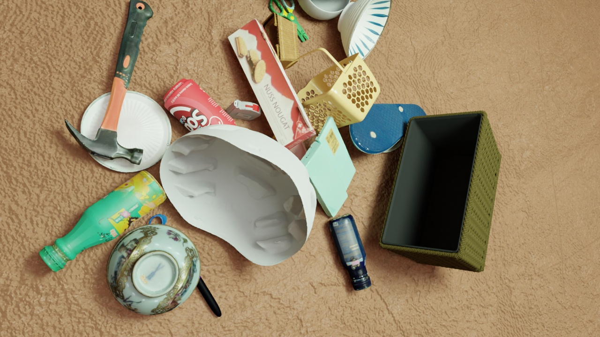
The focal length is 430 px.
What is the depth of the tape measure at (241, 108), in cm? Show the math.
Edge pixels: (227, 107), (261, 114)
True span ≈ 7.0 cm
Span in pixels = √((261 − 227)² + (114 − 107)²) = 35 px
Distance from the camera = focal length × true span ÷ span in pixels = 430 × 7.0 ÷ 35 = 86.0 cm
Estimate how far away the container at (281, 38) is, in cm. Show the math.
Edge pixels: (272, 13), (296, 62)
True span ≈ 12.0 cm
Span in pixels = √((296 − 272)² + (62 − 13)²) = 55 px
Distance from the camera = focal length × true span ÷ span in pixels = 430 × 12.0 ÷ 55 = 93.8 cm
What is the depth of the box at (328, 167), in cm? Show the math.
Edge pixels: (328, 116), (331, 217)
True span ≈ 21.0 cm
Span in pixels = √((331 − 328)² + (217 − 116)²) = 101 px
Distance from the camera = focal length × true span ÷ span in pixels = 430 × 21.0 ÷ 101 = 89.4 cm
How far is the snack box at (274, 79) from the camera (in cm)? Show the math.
Edge pixels: (241, 27), (299, 142)
True span ≈ 26.4 cm
Span in pixels = √((299 − 241)² + (142 − 27)²) = 129 px
Distance from the camera = focal length × true span ÷ span in pixels = 430 × 26.4 ÷ 129 = 88.0 cm
